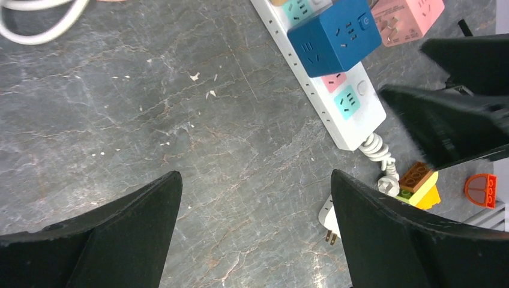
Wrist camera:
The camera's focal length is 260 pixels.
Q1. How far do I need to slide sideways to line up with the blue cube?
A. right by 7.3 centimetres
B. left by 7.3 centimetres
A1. A

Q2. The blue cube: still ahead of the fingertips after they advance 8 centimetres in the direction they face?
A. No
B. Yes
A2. B

